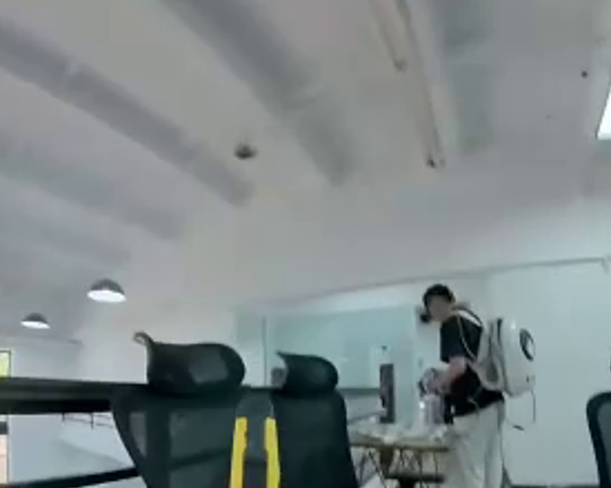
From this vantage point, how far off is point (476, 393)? Depth: 176 centimetres.
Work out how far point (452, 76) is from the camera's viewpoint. Approximately 304 centimetres.
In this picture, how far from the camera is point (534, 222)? Looks like 353 centimetres.
